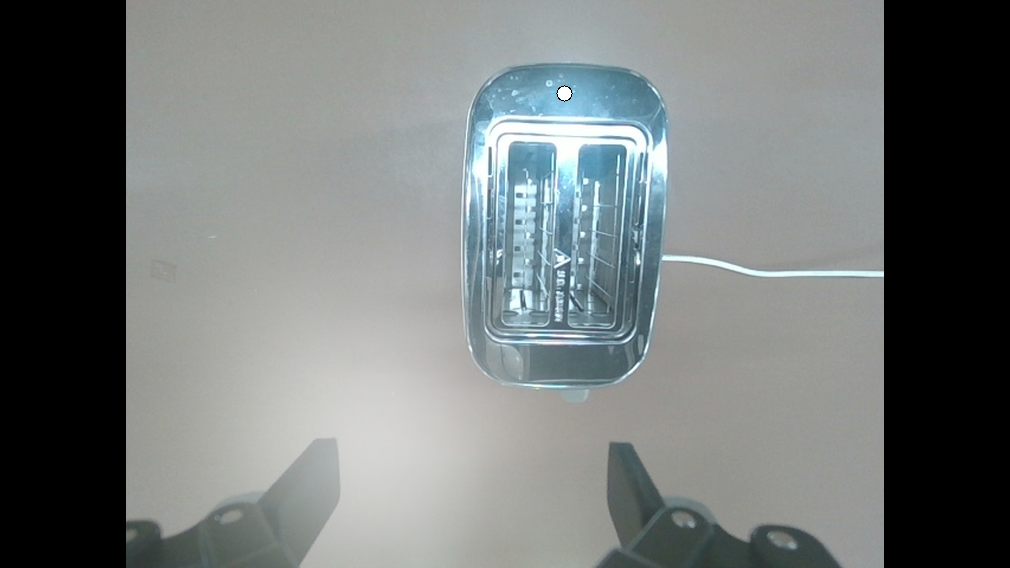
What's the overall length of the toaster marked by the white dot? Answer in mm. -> 247
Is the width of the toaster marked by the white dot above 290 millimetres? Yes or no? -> no
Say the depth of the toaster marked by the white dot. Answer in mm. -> 330
